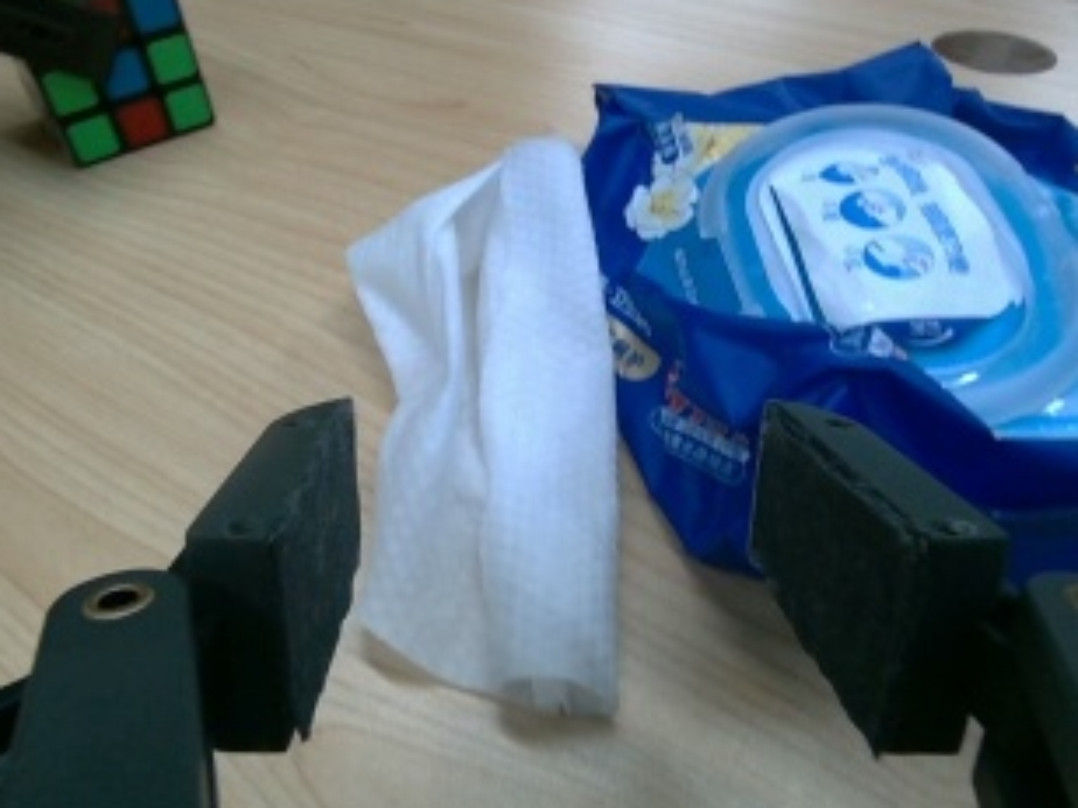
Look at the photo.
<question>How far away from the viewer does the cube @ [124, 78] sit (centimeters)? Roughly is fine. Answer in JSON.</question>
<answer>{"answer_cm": 27}</answer>
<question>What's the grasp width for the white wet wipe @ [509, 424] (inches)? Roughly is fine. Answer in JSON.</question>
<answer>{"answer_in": 2}</answer>
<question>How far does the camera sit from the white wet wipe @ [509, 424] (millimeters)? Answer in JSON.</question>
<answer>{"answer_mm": 167}</answer>
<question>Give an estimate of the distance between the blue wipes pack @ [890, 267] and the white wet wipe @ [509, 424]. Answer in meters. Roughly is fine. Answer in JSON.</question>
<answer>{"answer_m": 0.09}</answer>
